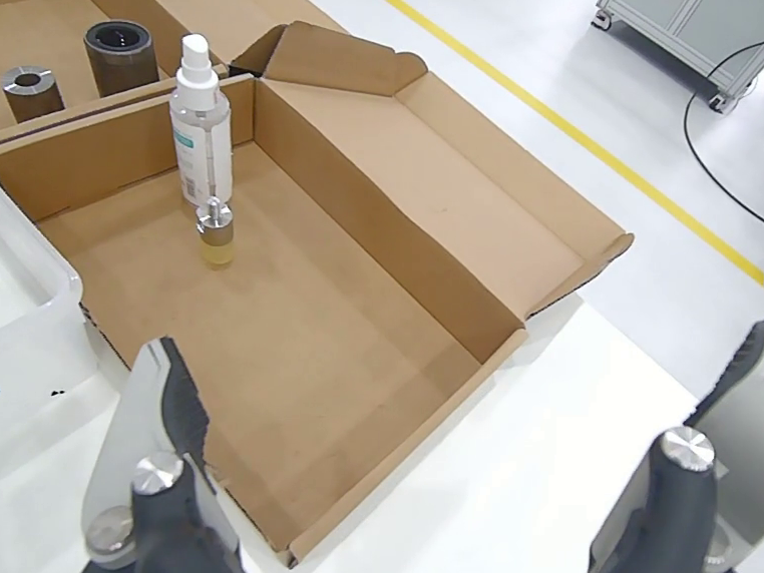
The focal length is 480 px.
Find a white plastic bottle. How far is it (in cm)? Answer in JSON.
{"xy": [200, 107], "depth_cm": 33.0}
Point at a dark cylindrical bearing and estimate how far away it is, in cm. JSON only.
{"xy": [119, 49], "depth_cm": 37.8}
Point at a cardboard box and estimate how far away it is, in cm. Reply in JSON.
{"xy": [400, 243], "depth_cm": 40.4}
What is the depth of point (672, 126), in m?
2.278
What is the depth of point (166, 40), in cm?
45.4
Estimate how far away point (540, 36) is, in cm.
237.0
